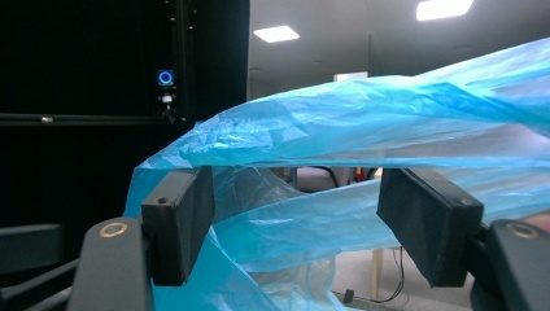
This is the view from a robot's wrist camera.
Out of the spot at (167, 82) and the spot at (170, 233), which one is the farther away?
In this photo, of the spot at (167, 82) and the spot at (170, 233), the more distant one is the spot at (167, 82).

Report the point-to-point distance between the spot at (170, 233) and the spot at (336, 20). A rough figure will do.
Measured point to point, the spot at (170, 233) and the spot at (336, 20) are 4.4 metres apart.

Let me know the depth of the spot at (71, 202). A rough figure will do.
Measured from the camera, the spot at (71, 202) is 1.1 metres away.

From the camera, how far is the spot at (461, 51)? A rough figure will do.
In camera coordinates, the spot at (461, 51) has a depth of 4.6 metres.

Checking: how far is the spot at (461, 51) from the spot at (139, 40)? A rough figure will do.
The estimated distance from the spot at (139, 40) to the spot at (461, 51) is 5.1 metres.

